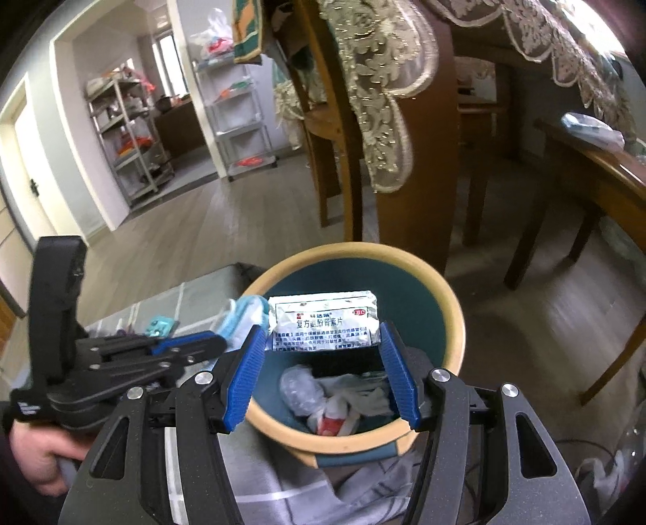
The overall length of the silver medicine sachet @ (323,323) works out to 53 millimetres.
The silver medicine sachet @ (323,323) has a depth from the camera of 117 millimetres.
